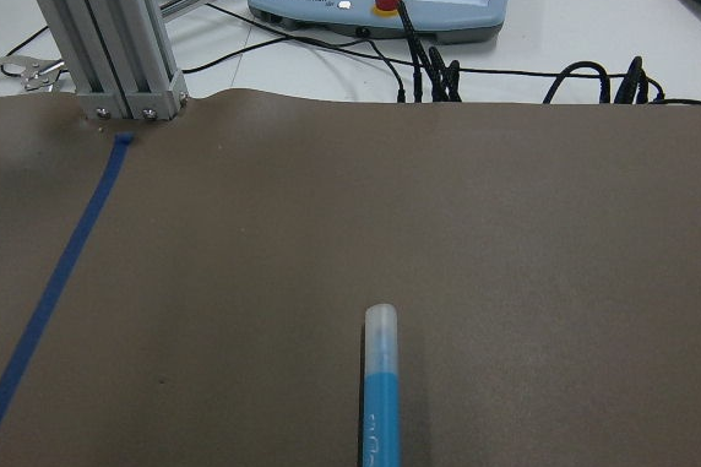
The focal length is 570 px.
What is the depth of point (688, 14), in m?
0.65
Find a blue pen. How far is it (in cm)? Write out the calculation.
Location: (381, 406)
Edge pixels: (363, 397), (397, 397)
Apparent size = 397 - 363 = 34 px
Real size ≈ 1.5 cm
Depth = focal length * real size / apparent size = 570 * 1.5 / 34 = 25.1 cm
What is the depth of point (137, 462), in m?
0.24
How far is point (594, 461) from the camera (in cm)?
23.4
